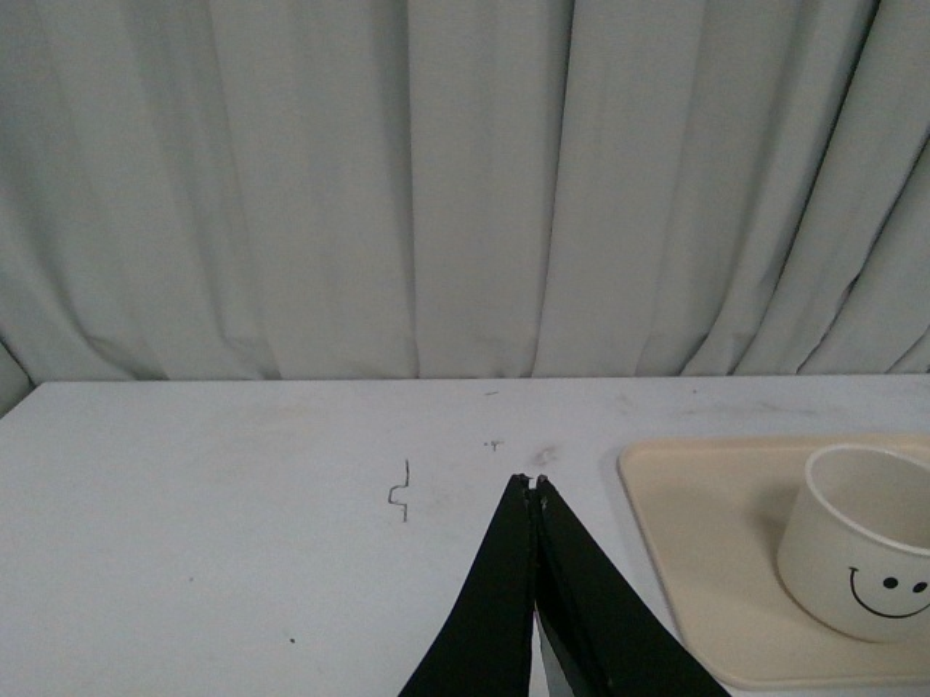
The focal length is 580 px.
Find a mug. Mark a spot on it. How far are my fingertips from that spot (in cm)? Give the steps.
Where the fingertips would meet: at (515, 479), depth: about 10.2 cm
Mug: at (853, 551), depth: about 32.2 cm
Ahead = object depth - fingertip depth = 32.2 - 10.2 = 22.0 cm
Right of the fingertips: about 20.9 cm
Down from the fingertips: about 8.7 cm
Distance = sqrt(ahead^2 + right^2 + down^2) = sqrt(22.0^2 + 20.9^2 + 8.7^2) = 31.6 cm
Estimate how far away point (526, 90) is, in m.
0.431
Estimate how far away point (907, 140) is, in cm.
46.1
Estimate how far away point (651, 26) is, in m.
0.411
